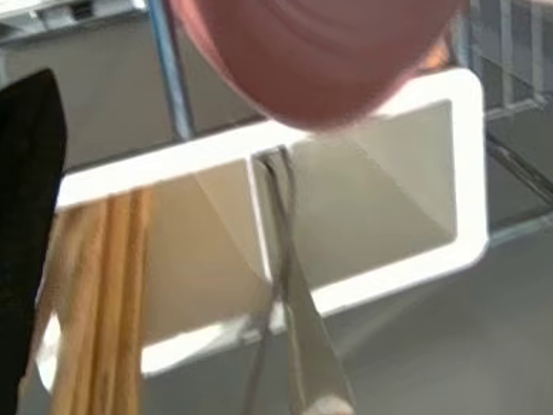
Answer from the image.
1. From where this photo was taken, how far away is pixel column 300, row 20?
241 mm.
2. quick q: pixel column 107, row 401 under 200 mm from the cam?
No.
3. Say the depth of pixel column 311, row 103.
238 mm.
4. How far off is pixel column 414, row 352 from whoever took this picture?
331 mm.
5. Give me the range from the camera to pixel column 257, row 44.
258 mm.
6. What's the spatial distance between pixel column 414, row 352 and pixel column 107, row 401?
109 mm.
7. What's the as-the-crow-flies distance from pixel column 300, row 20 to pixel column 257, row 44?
21 mm.
